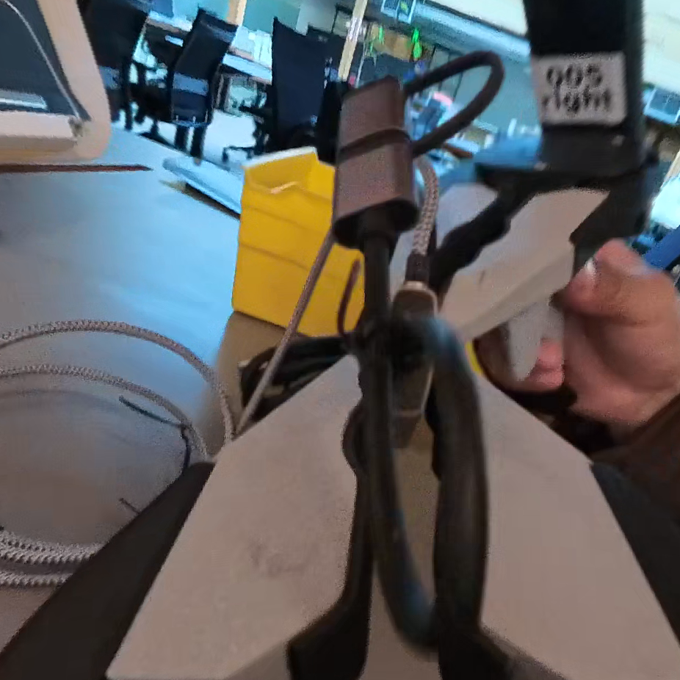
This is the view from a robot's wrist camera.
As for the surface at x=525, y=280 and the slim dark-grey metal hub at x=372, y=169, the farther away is the surface at x=525, y=280.
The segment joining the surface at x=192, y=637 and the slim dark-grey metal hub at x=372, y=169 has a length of 8.6 cm.
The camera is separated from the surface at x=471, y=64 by 18.4 cm.
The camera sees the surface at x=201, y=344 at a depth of 39.0 cm.
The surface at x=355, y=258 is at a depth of 39.9 cm.
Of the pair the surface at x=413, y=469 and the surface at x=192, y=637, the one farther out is the surface at x=413, y=469.
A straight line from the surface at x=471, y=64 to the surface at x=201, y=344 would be 25.6 cm long.
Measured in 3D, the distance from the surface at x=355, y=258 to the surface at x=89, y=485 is 22.0 cm.
